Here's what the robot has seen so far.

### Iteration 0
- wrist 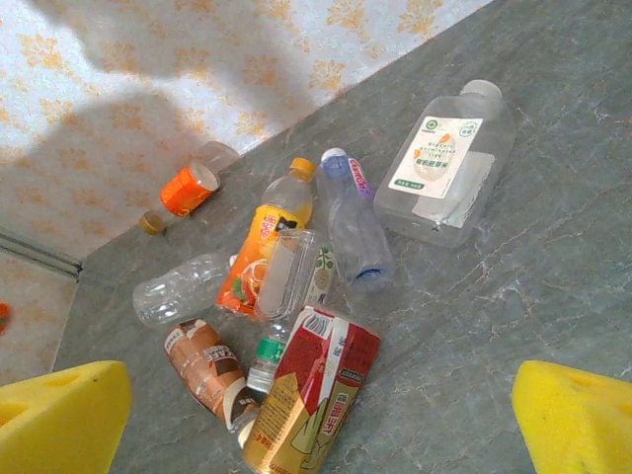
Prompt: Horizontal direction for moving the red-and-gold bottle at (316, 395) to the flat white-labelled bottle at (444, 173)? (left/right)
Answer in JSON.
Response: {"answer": "right"}

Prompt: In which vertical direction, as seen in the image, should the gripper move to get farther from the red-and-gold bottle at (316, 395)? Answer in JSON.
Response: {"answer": "up"}

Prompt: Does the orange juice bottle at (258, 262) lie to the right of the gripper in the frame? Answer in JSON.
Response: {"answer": false}

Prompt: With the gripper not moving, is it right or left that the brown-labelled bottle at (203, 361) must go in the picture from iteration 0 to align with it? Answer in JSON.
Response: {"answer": "right"}


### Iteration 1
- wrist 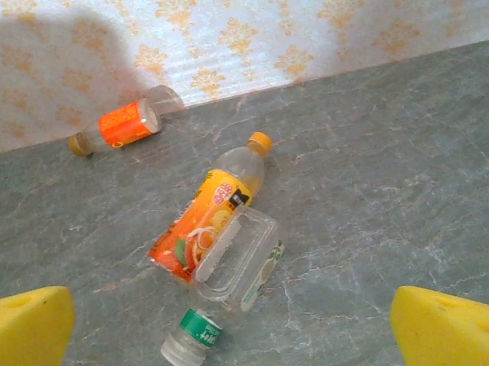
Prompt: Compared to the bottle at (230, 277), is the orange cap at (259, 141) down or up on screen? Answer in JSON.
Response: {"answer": "up"}

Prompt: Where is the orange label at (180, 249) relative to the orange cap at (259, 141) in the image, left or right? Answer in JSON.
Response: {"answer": "left"}

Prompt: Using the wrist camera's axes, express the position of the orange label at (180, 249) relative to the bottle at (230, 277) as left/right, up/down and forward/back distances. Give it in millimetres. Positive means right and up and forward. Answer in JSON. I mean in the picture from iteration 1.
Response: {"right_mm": -52, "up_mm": 22, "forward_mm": 23}

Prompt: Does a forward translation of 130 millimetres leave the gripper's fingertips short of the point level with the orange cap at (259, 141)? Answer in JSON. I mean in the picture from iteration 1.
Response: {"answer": true}

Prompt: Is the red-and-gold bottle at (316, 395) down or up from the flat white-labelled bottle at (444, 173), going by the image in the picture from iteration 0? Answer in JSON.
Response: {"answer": "down"}

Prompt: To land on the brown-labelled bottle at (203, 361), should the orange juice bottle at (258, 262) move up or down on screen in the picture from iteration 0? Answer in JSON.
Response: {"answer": "down"}

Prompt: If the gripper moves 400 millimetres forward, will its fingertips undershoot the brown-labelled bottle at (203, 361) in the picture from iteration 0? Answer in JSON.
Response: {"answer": false}

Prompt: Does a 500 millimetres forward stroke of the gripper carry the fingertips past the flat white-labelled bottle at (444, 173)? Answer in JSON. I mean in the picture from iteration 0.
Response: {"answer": true}

